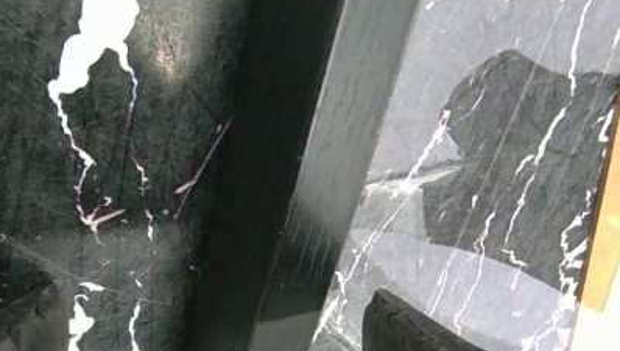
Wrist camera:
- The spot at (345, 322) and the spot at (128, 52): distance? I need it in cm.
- It comes to 12 cm.
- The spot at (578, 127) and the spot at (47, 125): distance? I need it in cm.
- It comes to 17 cm.
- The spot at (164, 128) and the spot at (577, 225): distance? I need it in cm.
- It comes to 18 cm.
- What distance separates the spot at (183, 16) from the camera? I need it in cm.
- It's about 13 cm away.
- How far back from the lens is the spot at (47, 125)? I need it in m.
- Close to 0.12 m.
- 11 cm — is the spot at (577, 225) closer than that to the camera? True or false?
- False.
